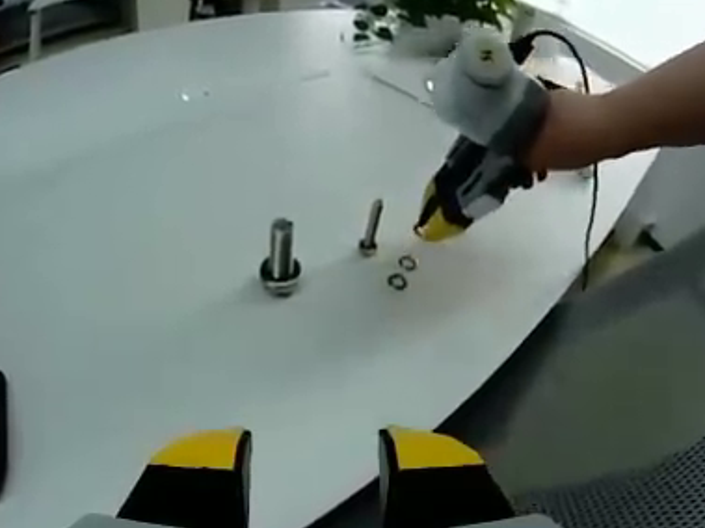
**Question:** Where in the image can you see the thick stud?
**Answer:** (283, 259)

**Question:** What's the distance to the spot at pixel (2, 162) from the camera position? Answer in a sentence.
**Answer:** The distance from the camera to the spot at pixel (2, 162) is 15.4 inches.

**Question:** Give a pixel on a thin stud, and its distance along the optical axis in inches.
**Answer:** (371, 225), 14.3 inches

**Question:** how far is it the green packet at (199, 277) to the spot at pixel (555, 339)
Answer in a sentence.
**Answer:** I don't see any green packet in this image.

